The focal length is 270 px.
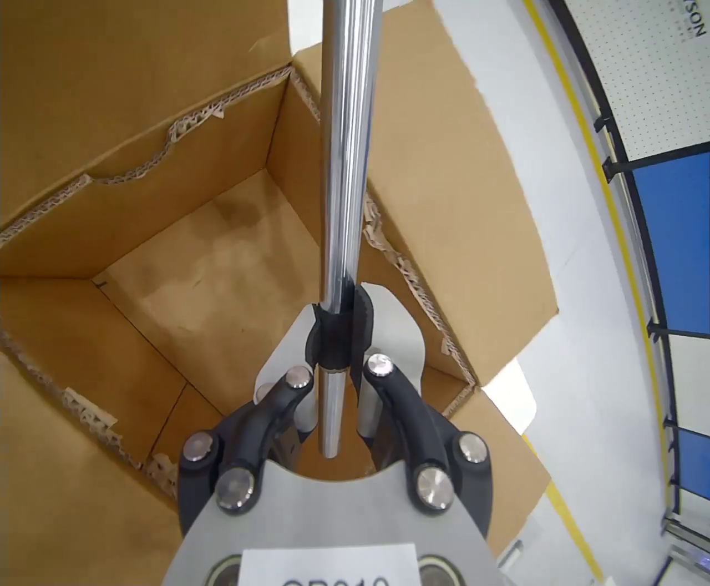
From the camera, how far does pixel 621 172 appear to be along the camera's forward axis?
5.605 feet

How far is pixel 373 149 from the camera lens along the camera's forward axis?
7.28 inches

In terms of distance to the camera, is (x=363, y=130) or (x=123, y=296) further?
(x=123, y=296)

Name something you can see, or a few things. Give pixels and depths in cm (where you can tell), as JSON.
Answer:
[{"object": "shiny metal rod", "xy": [348, 139], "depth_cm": 8.3}, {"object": "box", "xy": [183, 167]}]

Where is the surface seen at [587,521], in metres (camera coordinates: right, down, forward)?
(1.877, 1.970, 1.922)

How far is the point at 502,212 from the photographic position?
231mm

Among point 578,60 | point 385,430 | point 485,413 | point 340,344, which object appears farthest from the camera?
point 578,60

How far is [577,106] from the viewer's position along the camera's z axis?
5.256 feet

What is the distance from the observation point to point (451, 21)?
1184mm

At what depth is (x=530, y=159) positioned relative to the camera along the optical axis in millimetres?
1443

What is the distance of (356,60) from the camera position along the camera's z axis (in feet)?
0.242

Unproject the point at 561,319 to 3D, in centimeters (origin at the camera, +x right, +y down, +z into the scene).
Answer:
(127.9, 25.6, 162.0)

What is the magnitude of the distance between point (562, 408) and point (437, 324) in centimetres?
208.9

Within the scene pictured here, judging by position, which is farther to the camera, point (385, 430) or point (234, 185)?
point (234, 185)

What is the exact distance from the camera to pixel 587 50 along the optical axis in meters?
1.436

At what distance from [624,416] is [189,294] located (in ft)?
10.541

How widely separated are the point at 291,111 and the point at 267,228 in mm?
149

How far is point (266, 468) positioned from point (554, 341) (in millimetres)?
2007
